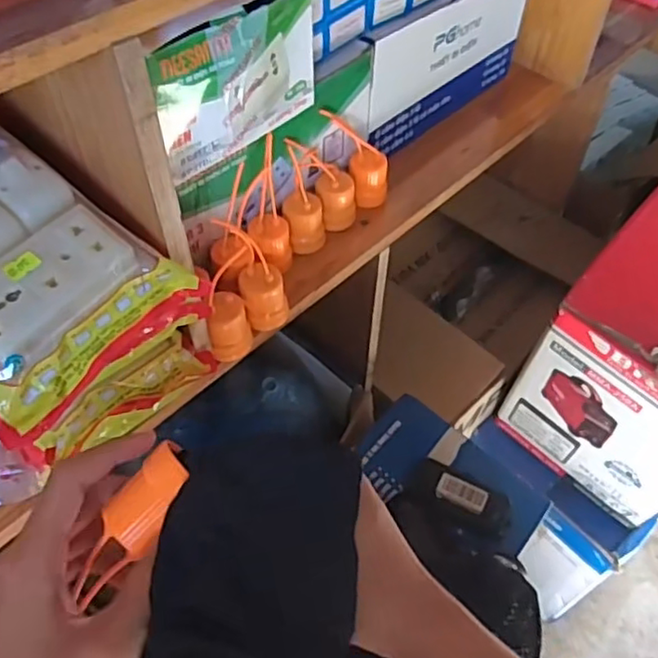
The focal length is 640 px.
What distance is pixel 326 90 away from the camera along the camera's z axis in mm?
568

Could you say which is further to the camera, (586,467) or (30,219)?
(586,467)

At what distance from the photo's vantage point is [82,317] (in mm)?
384

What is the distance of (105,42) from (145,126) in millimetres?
52

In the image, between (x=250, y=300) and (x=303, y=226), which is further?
(x=303, y=226)

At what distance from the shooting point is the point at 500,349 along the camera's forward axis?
94.0cm

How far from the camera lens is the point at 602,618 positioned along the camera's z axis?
1.04 meters

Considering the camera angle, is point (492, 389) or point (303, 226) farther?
point (492, 389)

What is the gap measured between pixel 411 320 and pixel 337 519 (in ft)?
2.14

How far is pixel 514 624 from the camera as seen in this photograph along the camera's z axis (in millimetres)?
563

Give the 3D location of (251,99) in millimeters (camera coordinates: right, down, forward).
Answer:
(-55, -164, 456)

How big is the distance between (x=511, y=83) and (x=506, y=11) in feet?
0.31

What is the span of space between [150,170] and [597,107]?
780 millimetres

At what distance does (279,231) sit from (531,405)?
1.447ft

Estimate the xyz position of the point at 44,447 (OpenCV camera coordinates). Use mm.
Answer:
(-192, 80, 429)

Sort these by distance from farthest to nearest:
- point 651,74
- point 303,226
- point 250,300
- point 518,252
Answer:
point 651,74 > point 518,252 > point 303,226 > point 250,300

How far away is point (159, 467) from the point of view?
30.8 cm

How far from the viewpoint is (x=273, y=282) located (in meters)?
0.54

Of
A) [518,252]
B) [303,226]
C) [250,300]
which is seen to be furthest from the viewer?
[518,252]

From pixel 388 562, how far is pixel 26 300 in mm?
250

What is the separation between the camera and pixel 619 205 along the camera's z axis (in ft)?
3.44

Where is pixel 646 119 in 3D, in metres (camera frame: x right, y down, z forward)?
(0.669, -0.441, 1.338)

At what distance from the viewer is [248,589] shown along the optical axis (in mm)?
289
